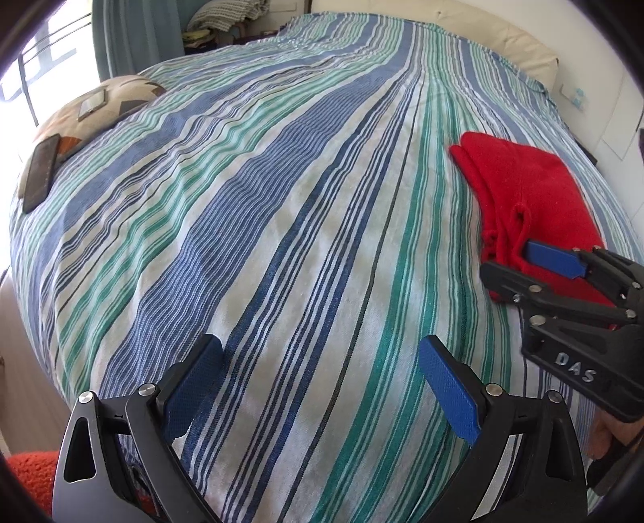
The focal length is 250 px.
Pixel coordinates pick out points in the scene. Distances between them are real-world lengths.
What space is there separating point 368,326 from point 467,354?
0.06m

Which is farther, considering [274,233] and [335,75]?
[335,75]

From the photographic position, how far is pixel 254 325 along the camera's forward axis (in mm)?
124

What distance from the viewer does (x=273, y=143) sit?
0.702 feet

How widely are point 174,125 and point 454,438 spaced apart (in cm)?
41.9

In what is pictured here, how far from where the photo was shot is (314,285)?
13.8cm

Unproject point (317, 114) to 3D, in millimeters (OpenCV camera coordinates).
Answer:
(-2, -180, 252)

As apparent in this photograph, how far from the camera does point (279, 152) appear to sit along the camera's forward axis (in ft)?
0.67

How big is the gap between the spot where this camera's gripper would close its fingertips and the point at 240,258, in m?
0.06

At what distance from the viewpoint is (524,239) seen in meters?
0.14

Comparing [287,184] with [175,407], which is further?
[287,184]

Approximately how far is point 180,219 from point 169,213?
0.02 meters

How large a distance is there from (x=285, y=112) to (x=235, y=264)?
0.21m

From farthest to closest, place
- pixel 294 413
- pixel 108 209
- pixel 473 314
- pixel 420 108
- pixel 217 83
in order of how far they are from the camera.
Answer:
pixel 217 83
pixel 420 108
pixel 108 209
pixel 473 314
pixel 294 413

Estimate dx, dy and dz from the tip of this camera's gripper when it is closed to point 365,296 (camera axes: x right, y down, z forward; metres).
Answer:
(0.026, -0.019, 0.005)

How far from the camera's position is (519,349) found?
118 millimetres

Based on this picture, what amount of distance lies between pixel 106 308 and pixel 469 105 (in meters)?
0.65

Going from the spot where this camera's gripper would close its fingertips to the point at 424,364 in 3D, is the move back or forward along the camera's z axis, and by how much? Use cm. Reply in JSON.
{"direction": "back", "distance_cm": 2.3}

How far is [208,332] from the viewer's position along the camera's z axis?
120 millimetres

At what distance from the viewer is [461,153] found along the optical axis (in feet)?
0.71

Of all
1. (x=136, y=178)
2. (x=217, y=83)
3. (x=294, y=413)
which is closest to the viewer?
(x=294, y=413)

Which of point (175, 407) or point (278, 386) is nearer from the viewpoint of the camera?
point (175, 407)

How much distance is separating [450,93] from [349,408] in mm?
626

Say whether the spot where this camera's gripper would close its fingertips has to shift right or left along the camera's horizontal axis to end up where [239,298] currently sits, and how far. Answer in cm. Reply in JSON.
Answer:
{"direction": "left", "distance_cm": 4.3}

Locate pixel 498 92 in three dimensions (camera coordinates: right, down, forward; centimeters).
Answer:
(74.3, -73.1, 63.0)

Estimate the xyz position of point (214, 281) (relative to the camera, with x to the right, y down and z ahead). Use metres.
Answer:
(-0.061, 0.007, 0.136)

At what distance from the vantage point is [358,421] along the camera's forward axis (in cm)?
10.0
